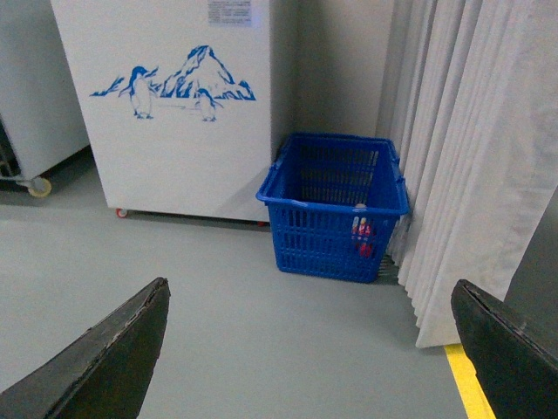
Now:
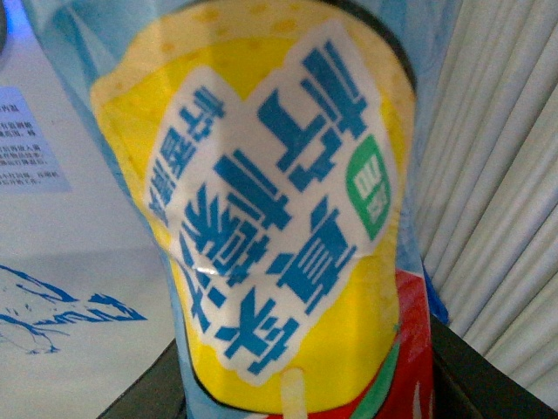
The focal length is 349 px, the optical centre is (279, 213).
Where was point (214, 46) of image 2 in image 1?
out of view
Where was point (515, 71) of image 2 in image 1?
out of view
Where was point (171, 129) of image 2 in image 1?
out of view
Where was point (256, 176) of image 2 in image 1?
out of view
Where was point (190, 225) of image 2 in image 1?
out of view
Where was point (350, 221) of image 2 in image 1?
out of view
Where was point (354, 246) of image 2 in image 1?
out of view
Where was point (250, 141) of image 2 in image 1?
out of view
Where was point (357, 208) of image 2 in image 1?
out of view
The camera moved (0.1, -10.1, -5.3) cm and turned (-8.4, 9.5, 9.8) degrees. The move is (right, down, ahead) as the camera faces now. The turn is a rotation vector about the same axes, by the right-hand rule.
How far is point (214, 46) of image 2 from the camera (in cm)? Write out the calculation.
Same point in image 1: out of view, so can't triangulate
Depth ≈ 5.3 cm
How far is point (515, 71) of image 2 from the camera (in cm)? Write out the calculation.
Same point in image 1: out of view, so can't triangulate
Depth ≈ 34.5 cm
